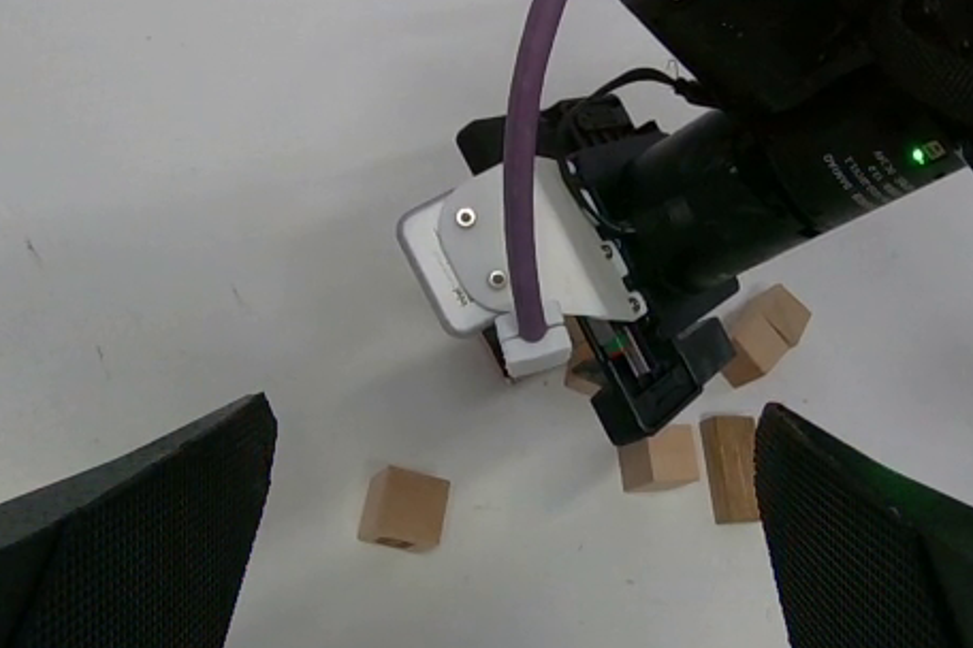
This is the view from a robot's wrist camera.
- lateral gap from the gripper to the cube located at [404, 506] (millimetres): 55 to the left
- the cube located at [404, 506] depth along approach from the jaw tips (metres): 0.086
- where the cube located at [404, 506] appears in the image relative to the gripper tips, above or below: below
